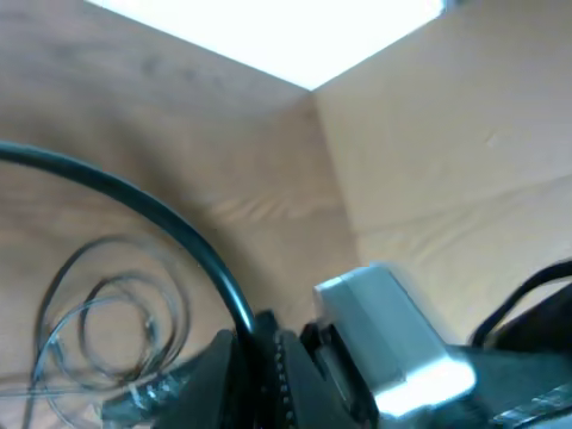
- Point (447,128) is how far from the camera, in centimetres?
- roughly 86.9 cm
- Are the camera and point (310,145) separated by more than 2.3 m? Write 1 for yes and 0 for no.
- 0
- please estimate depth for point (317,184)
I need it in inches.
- roughly 37.3 in
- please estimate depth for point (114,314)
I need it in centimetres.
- roughly 44.7 cm
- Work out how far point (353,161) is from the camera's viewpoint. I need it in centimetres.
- roughly 99.8 cm
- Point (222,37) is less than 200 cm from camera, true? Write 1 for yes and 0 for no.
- 1
